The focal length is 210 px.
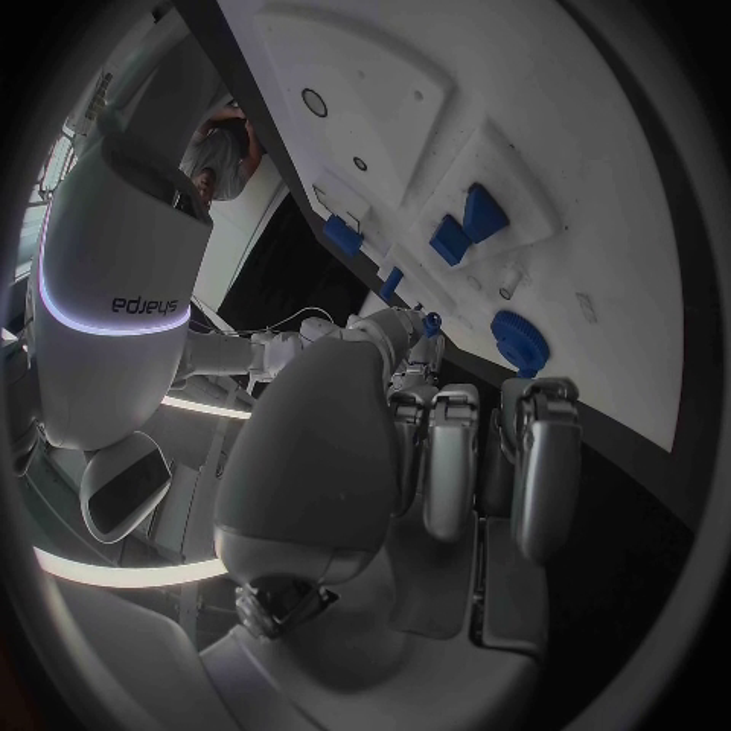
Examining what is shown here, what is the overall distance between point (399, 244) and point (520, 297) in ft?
0.490

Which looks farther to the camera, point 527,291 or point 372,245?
point 372,245

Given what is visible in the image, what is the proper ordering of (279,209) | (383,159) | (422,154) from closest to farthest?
(422,154)
(383,159)
(279,209)

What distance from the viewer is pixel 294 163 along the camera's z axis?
0.218 metres

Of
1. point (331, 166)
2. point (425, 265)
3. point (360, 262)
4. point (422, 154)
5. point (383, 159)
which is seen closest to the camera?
point (422, 154)

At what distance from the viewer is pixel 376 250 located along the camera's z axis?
1.023 feet

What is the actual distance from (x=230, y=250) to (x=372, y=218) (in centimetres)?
158.6

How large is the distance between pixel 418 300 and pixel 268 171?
1.686 m

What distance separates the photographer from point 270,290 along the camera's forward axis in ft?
4.601

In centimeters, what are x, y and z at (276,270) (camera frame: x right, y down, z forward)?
(-69.0, -57.8, 138.4)

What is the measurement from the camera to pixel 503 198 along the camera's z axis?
0.072 metres

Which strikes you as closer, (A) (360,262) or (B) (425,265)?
(B) (425,265)

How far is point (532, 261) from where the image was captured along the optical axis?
0.312ft

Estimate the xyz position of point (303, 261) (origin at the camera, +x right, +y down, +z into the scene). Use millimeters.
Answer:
(-488, -636, 1424)

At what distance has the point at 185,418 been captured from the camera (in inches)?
72.86

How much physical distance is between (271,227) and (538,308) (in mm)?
1666

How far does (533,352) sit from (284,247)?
161.1 cm

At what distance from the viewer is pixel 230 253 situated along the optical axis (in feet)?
4.169

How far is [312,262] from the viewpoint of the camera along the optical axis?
1429 millimetres

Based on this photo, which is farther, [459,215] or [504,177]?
[459,215]

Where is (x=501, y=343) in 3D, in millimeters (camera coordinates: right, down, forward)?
(127, -18, 172)

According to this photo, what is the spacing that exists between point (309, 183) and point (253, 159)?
1380 mm

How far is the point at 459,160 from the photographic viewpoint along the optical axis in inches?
2.88
